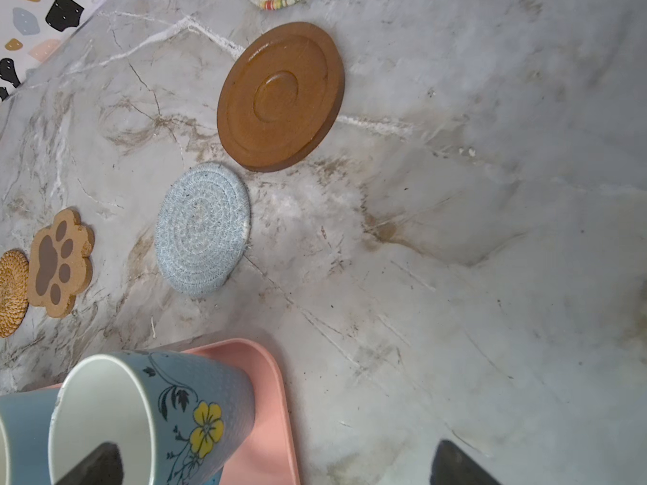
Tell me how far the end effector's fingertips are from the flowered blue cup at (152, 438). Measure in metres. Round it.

Close to 0.07 meters.

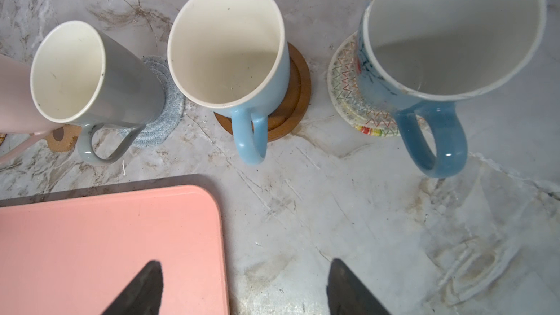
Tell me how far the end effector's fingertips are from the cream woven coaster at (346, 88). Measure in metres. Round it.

Close to 0.20 meters.

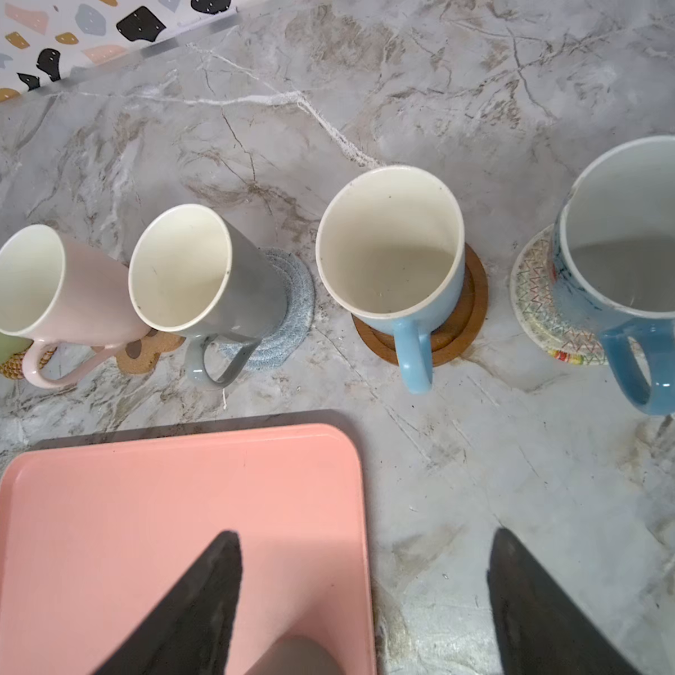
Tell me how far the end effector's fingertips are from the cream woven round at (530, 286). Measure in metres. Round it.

Close to 0.24 meters.

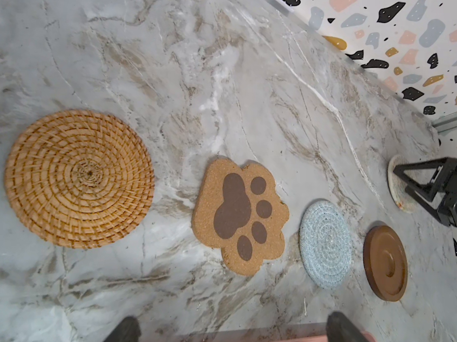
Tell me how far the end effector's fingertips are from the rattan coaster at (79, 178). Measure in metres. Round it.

Close to 0.18 meters.

